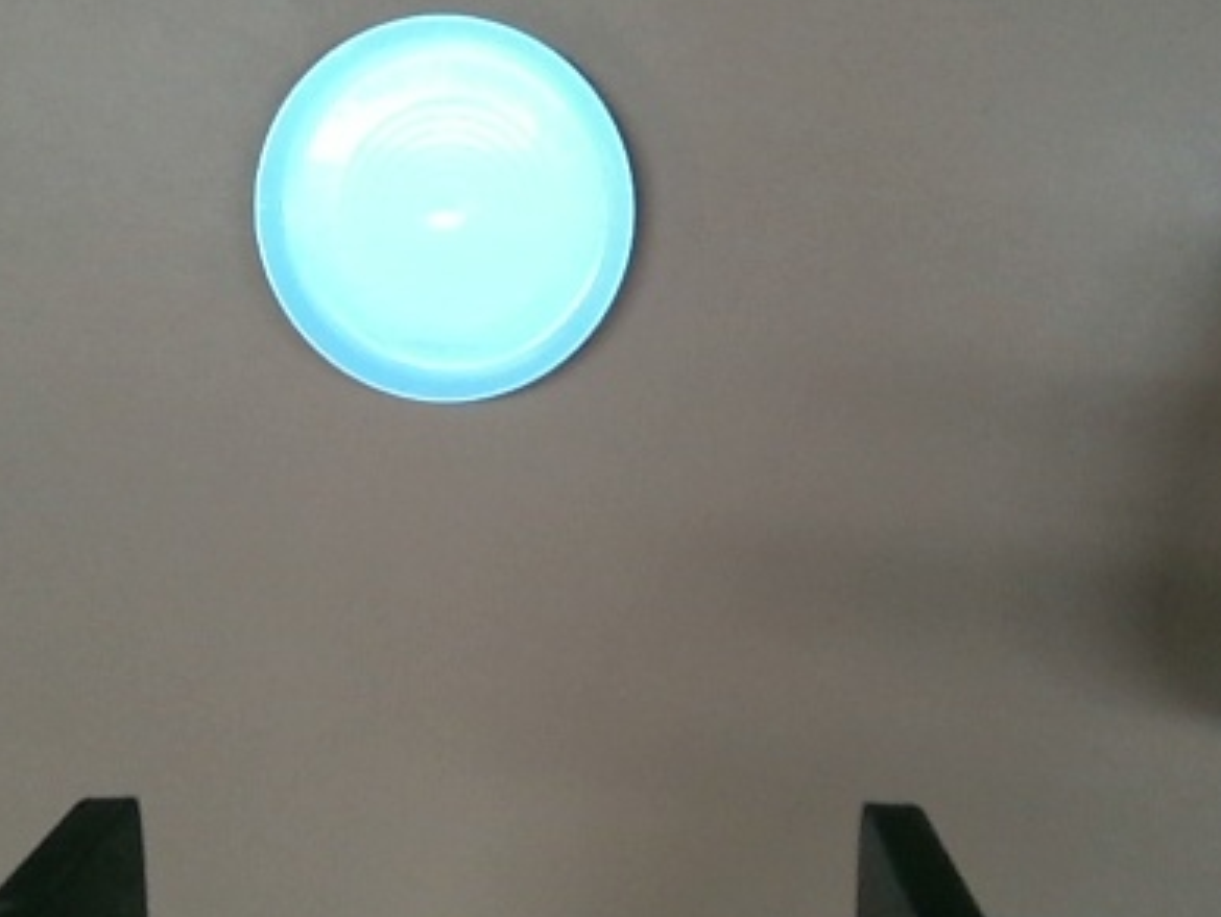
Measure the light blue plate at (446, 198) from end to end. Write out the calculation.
Real size ≈ 18.5 cm
Opposite edges: (309, 72), (581, 344)
Size in pixels = √((581 − 309)² + (344 − 72)²) = 385 px
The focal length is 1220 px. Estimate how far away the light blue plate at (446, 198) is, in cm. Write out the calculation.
Distance = focal length × real size ÷ size in pixels = 1220 × 18.5 ÷ 385 = 58.6 cm
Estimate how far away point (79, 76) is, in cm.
60.5
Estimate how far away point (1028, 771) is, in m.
0.632
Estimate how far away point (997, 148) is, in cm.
58.4
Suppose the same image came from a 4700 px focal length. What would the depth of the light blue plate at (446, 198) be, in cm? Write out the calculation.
Distance = focal length × real size ÷ size in pixels = 4700 × 18.5 ÷ 385 = 225.8 cm
